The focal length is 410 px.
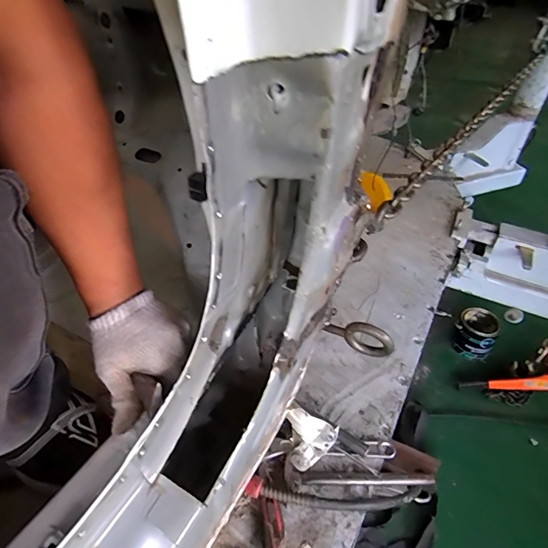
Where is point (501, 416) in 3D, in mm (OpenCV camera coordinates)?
(829, 517, 1505)

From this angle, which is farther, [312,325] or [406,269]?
[406,269]

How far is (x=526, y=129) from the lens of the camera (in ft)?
6.506

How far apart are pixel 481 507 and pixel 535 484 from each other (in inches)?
7.76

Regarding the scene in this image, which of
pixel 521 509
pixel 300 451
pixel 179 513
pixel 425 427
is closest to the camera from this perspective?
pixel 179 513

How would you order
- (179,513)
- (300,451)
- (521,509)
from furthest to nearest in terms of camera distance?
1. (521,509)
2. (300,451)
3. (179,513)

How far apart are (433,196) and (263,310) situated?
1.355 m

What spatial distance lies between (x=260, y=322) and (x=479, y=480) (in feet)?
3.830

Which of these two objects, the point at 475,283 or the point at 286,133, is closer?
the point at 286,133

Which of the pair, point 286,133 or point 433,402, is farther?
point 433,402

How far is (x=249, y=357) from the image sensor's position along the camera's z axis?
615 mm

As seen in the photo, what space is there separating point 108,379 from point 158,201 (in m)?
0.400

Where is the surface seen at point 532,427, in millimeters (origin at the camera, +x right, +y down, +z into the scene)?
(915, 546, 1466)

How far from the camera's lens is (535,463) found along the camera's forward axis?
1372 mm

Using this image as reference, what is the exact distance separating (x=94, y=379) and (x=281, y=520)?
1.438 feet

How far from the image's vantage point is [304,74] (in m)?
0.285

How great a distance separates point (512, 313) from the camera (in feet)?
5.067

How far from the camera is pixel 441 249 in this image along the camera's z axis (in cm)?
142.4

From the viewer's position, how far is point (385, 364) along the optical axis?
1.049 metres

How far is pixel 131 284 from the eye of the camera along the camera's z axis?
428 mm

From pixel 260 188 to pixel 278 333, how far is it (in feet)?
0.916

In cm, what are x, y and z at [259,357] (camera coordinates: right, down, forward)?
(-2.2, 12.4, 61.8)

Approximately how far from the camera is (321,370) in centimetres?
101.9
